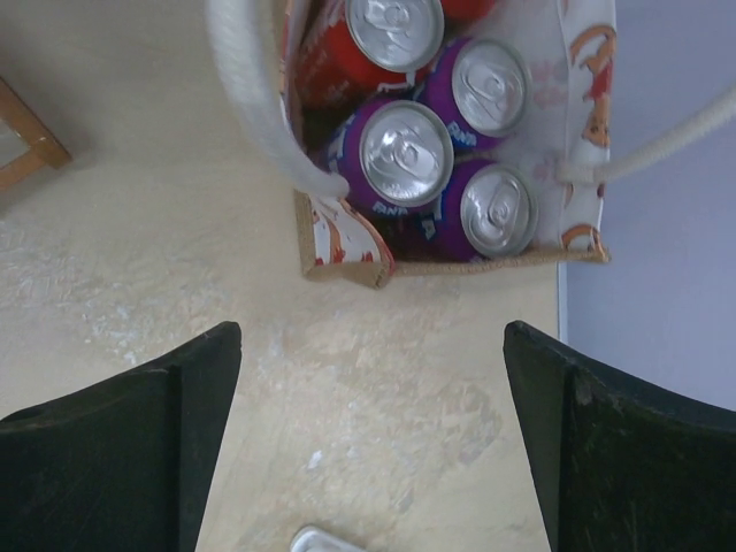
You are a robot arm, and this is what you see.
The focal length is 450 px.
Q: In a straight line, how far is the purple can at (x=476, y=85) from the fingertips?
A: 168 millimeters
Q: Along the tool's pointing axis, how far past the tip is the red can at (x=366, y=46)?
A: 149 millimeters
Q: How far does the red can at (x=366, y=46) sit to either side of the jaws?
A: left: 3 millimeters
